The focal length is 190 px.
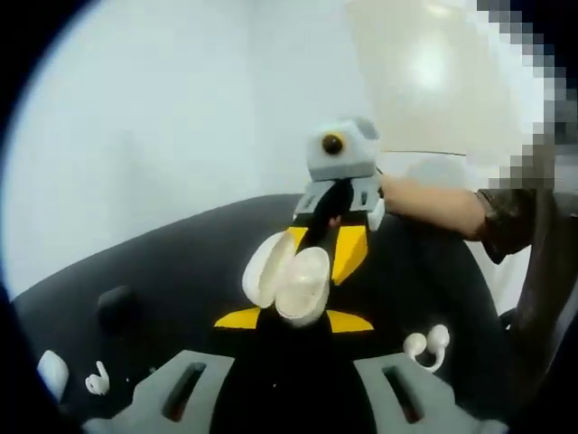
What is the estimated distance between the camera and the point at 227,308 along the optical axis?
14.3cm

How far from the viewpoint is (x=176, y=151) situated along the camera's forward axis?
502mm

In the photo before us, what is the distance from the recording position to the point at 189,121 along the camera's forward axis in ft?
1.696

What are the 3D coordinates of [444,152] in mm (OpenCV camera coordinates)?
(503, -236, 460)

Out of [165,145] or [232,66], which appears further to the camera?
[232,66]

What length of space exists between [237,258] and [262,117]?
2.434ft

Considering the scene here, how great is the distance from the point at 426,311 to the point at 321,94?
29.75 inches

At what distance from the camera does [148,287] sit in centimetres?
16.9

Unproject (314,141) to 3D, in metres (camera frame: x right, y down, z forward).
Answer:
(0.022, -0.089, 0.196)

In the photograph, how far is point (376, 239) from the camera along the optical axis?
253mm

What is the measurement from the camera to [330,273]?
4.83 inches

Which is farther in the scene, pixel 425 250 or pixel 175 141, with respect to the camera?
pixel 175 141

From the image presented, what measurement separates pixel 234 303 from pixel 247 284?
6.8 centimetres

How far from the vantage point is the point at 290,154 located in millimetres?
759

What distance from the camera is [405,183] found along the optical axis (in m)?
0.260

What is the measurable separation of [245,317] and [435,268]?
0.601 ft

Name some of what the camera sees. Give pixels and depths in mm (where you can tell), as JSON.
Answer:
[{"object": "closed white case", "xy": [52, 373]}, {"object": "black table", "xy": [181, 262], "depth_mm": 237}]

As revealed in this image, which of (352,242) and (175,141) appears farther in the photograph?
(175,141)
